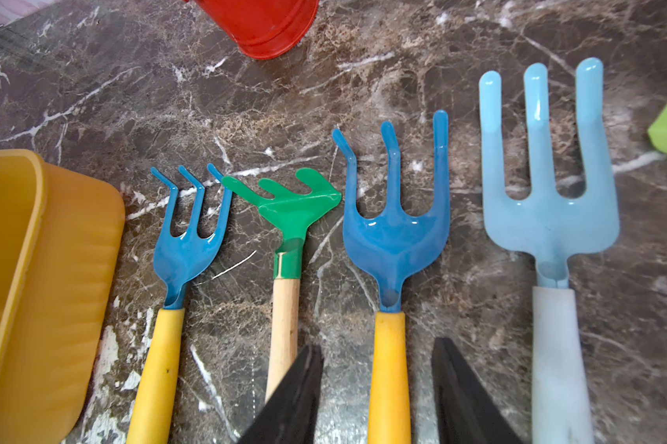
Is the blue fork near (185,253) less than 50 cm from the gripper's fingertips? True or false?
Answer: True.
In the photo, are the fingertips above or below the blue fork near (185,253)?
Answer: Below.
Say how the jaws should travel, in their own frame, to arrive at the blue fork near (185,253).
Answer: Left 16.1 cm, down 4.2 cm, forward 12.0 cm.
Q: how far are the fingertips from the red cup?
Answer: 24.1 cm.
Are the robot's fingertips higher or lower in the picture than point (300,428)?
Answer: Higher.
